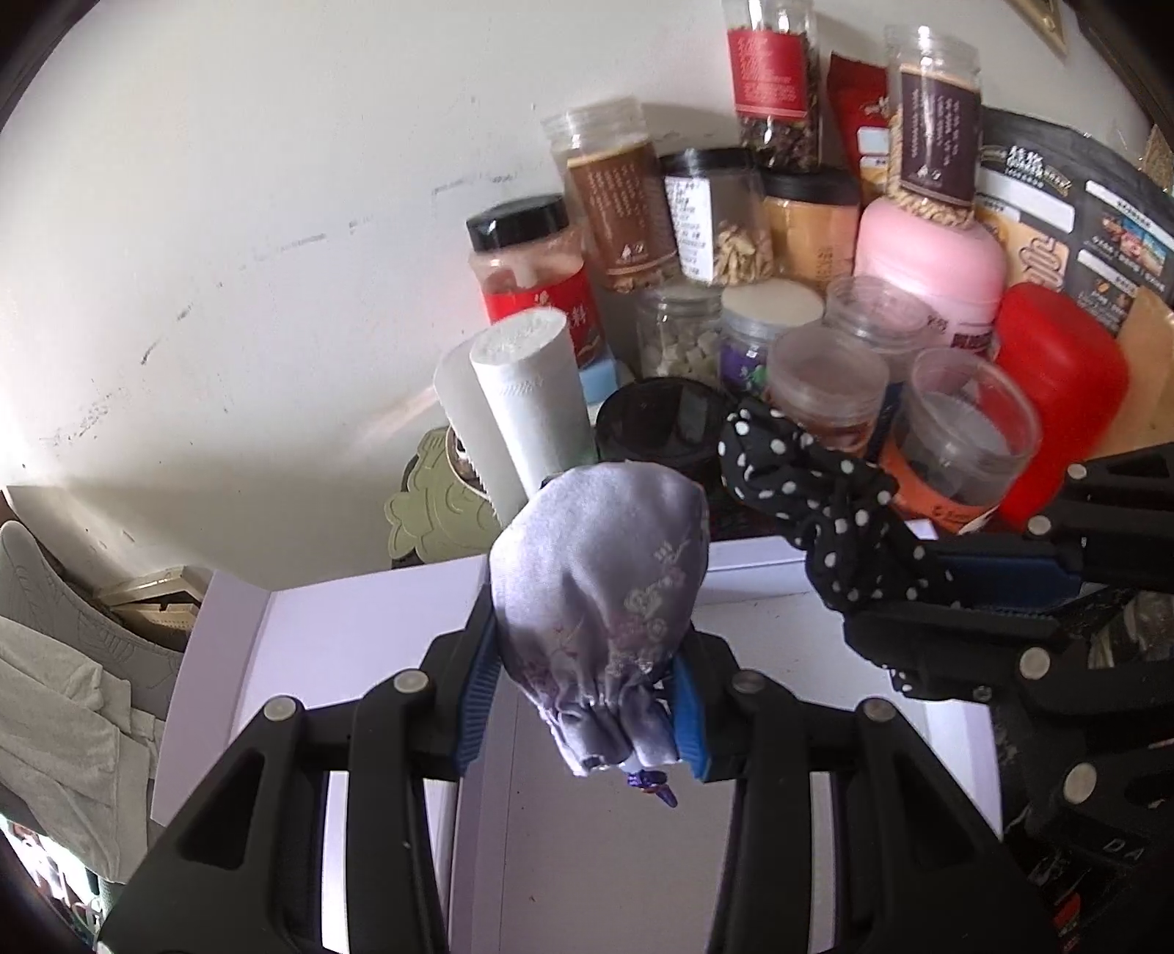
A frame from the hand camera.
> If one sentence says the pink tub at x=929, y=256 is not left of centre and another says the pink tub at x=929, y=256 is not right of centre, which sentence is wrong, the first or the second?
The second
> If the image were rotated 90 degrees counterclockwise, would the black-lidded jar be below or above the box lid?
Above
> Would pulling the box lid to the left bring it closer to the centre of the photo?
No
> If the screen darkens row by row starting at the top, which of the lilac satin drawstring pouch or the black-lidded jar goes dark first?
The black-lidded jar
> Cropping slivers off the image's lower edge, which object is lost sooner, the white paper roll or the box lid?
The box lid
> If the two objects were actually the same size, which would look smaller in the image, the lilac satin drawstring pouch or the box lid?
The box lid
